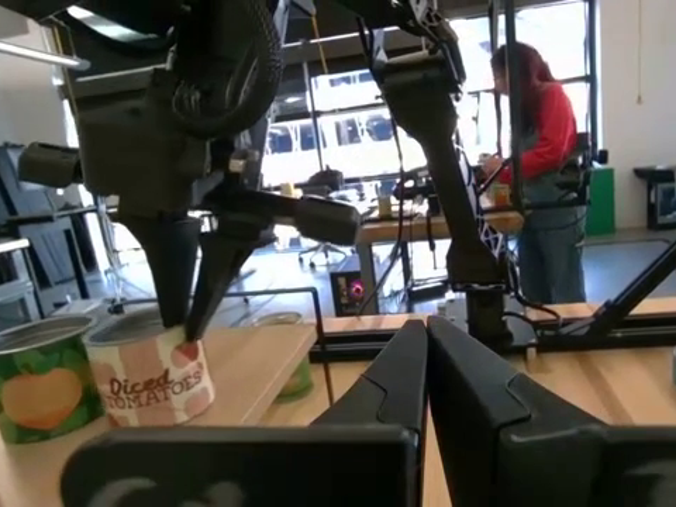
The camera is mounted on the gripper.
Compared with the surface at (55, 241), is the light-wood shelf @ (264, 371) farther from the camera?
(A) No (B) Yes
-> A
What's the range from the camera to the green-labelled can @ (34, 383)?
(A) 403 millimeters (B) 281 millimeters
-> B
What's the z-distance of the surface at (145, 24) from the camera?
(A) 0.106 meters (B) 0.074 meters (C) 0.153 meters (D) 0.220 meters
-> D
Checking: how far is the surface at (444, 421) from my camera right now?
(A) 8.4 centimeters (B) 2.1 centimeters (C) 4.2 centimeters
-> A
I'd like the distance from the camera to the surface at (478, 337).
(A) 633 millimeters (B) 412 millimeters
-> A
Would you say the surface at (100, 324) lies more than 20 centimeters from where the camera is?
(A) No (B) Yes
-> B
